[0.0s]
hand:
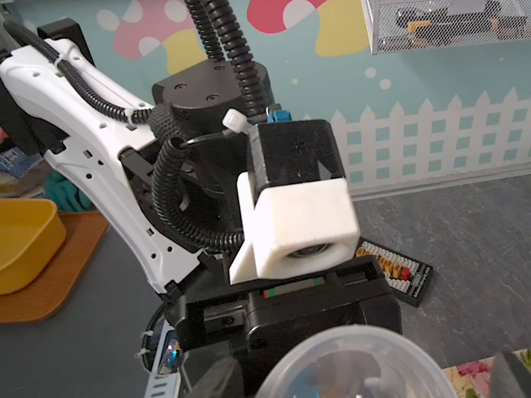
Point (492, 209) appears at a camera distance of 0.652 m.
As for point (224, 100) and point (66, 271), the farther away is point (66, 271).
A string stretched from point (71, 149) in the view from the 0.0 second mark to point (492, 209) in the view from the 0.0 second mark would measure 0.659 m.
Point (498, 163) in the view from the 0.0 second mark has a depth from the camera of 0.782 m.
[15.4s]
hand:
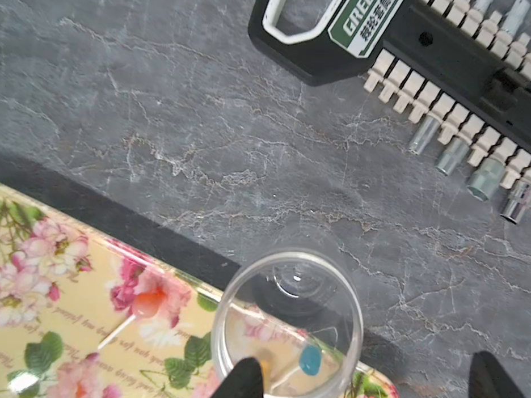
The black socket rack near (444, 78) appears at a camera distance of 0.223 m.
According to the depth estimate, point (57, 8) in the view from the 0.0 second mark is 0.653 m from the camera.
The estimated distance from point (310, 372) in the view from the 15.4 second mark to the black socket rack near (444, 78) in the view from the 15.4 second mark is 0.194 m.
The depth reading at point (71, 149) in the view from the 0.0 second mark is 0.462 m.
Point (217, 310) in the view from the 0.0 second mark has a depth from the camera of 0.187 m.
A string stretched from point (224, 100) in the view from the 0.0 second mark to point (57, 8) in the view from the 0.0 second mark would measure 0.579 m.
